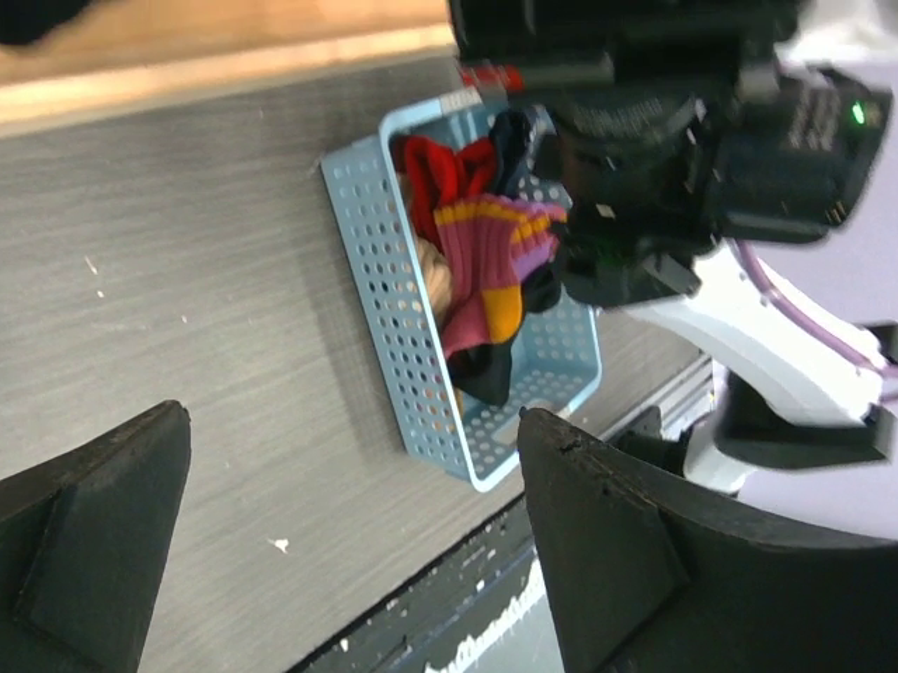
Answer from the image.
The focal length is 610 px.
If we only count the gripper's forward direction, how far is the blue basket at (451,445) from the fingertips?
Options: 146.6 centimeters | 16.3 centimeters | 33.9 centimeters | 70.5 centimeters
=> 16.3 centimeters
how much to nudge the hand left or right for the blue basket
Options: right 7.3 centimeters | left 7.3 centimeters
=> right 7.3 centimeters
